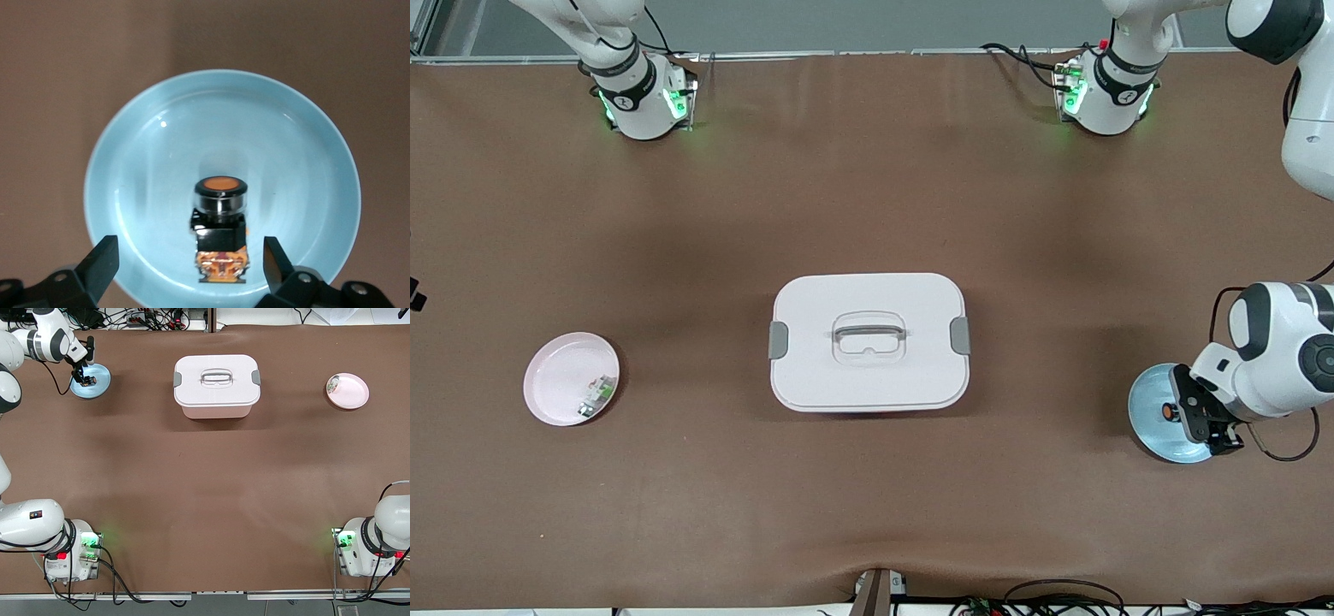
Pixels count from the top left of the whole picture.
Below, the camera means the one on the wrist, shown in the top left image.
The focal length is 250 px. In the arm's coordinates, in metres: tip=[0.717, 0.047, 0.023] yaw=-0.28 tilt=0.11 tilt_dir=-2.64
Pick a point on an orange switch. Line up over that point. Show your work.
Orange switch: pixel (220, 224)
Going straight down, the gripper lands at: (195, 236)
Gap right in the image ≈ 0.020 m
Gap up in the image ≈ 0.020 m
Image right, in the arm's axes = (cos(yaw), sin(yaw)) = (cos(-0.28), sin(-0.28)) = (0.961, -0.276)
Image up, in the arm's axes = (-sin(yaw), cos(yaw)) = (0.276, 0.961)
Move = gap right × image right + gap up × image up = 0.020 × (0.961, -0.276) + 0.020 × (0.276, 0.961) = (0.025, 0.014) m
Goal = tip + move = (0.717, 0.047) + (0.025, 0.014) = (0.742, 0.061) m
Distance to move = √(0.025² + 0.014²) = 0.029 m
Lined up before the move (within 0.02 m)? 0.029 ≥ 0.02, so no
